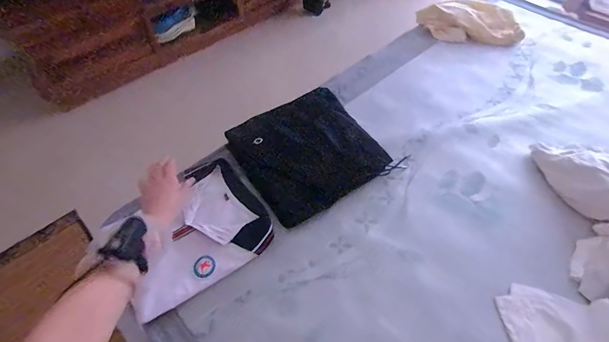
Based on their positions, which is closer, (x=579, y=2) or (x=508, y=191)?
(x=508, y=191)

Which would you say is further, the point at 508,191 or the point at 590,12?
the point at 590,12

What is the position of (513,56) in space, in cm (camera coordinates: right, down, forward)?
(72.6, -39.8, 110.6)

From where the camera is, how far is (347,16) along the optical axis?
2.38 m

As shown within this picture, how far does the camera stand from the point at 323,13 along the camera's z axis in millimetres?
2253

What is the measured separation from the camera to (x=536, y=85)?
3.322ft

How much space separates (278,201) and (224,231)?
0.437ft

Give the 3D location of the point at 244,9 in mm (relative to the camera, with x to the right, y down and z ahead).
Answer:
(-352, -954, 1908)

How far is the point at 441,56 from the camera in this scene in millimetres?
1118

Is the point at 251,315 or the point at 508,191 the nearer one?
the point at 251,315

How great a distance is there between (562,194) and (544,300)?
0.898 ft

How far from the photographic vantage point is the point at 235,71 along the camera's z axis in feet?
7.13

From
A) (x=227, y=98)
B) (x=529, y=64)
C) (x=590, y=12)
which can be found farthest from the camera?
(x=227, y=98)

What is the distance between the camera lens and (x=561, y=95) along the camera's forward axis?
97.2cm

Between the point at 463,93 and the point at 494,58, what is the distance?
0.24m

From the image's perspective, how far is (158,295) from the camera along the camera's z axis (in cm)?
60.9

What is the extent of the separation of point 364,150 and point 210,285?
18.22 inches

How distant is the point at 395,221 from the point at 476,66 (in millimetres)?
684

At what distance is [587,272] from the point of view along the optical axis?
0.65m

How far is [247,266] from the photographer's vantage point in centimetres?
67.0

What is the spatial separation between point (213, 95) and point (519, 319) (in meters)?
2.03

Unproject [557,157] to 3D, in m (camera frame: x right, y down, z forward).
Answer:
(0.585, -0.031, 0.742)

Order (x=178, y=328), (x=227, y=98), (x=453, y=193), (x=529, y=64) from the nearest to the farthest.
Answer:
(x=178, y=328) → (x=453, y=193) → (x=529, y=64) → (x=227, y=98)
